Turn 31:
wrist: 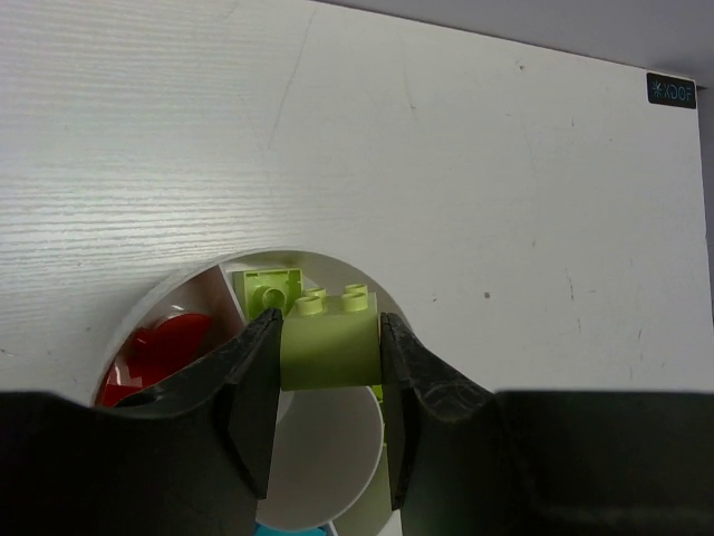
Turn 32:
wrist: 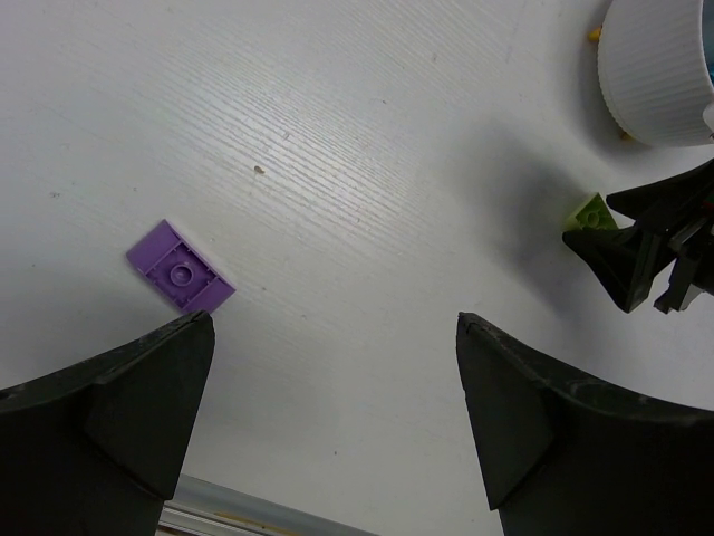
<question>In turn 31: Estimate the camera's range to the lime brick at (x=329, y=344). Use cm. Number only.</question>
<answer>13.7</answer>
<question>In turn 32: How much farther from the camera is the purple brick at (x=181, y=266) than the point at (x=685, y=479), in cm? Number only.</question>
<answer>21.3</answer>
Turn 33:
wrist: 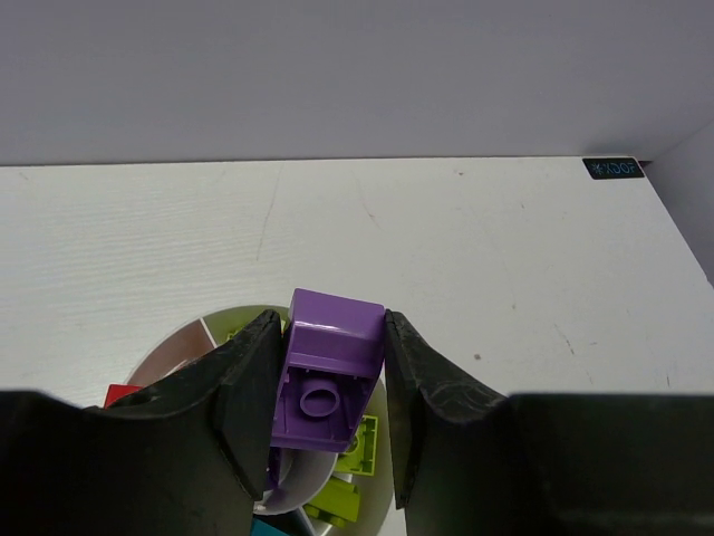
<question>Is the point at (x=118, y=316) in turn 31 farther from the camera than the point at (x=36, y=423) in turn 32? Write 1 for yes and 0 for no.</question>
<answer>1</answer>
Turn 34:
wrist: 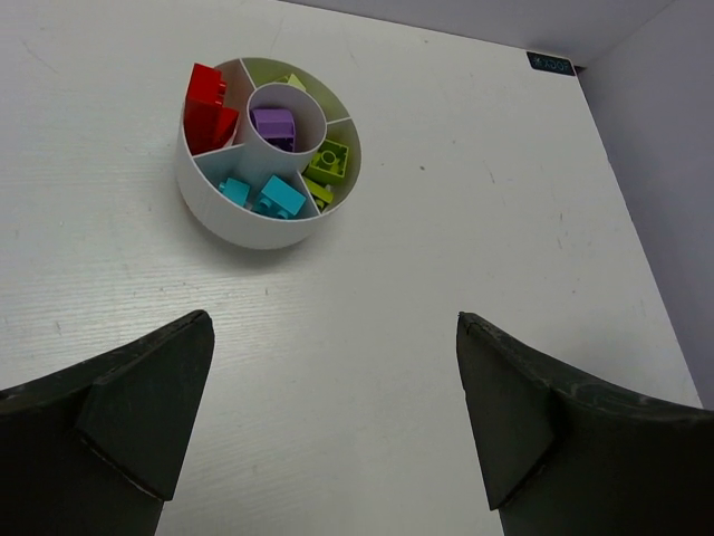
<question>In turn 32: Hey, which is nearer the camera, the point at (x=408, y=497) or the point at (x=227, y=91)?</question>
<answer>point at (x=227, y=91)</answer>
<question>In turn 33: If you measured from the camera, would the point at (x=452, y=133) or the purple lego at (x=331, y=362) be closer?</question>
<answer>purple lego at (x=331, y=362)</answer>
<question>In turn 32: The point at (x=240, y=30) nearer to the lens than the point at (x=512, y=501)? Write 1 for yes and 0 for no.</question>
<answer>0</answer>
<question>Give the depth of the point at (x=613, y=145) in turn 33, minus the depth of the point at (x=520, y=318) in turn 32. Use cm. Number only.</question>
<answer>20.3</answer>
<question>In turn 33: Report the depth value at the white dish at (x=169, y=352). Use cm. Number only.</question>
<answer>22.9</answer>
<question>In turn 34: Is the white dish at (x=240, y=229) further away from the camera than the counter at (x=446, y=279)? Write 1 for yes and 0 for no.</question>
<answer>0</answer>
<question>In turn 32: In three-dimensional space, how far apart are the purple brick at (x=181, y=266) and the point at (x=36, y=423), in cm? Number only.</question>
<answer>20.6</answer>
